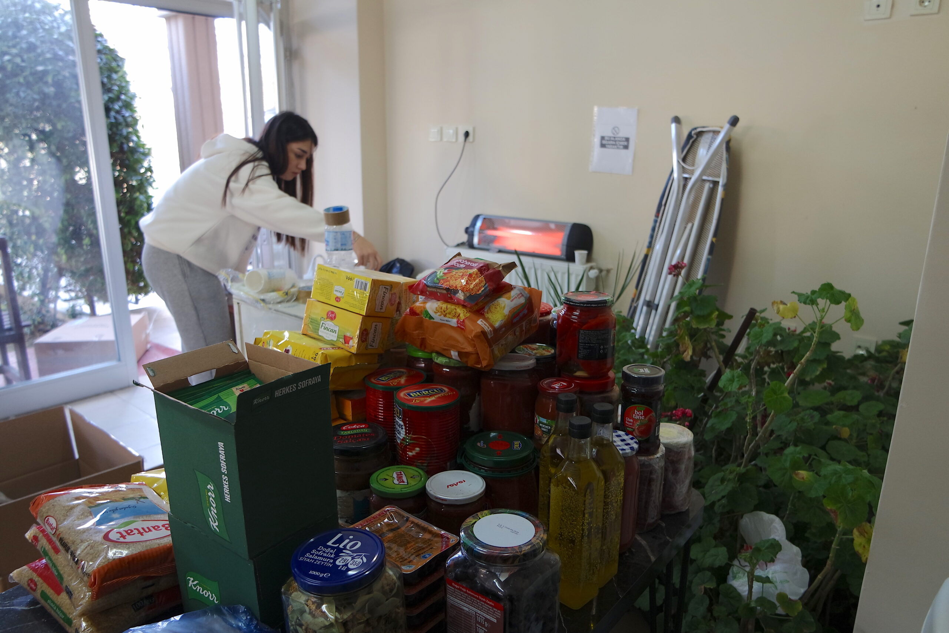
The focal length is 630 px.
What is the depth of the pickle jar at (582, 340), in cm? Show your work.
Endpoints: (585, 291), (585, 378)
Physical size ≈ 14.7 cm
Size in the image = 378 - 291 = 87 px
Distance from the camera = focal length × physical size / size in the image = 630 × 14.7 / 87 = 106.4 cm
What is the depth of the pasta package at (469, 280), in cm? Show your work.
Endpoints: (409, 288), (516, 265)
Physical size ≈ 21.4 cm
Size in the image = √((516 - 409)² + (288 - 265)²) = 109 px
Distance from the camera = focal length × physical size / size in the image = 630 × 21.4 / 109 = 123.7 cm
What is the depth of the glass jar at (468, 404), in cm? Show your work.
Endpoints: (461, 361), (461, 441)
Physical size ≈ 13.9 cm
Size in the image = 441 - 361 = 80 px
Distance from the camera = focal length × physical size / size in the image = 630 × 13.9 / 80 = 109.5 cm
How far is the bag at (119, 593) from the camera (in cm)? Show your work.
Endpoints: (27, 532), (176, 585)
Physical size ≈ 21.8 cm
Size in the image = √((176 - 27)² + (585 - 532)²) = 158 px
Distance from the camera = focal length × physical size / size in the image = 630 × 21.8 / 158 = 86.9 cm
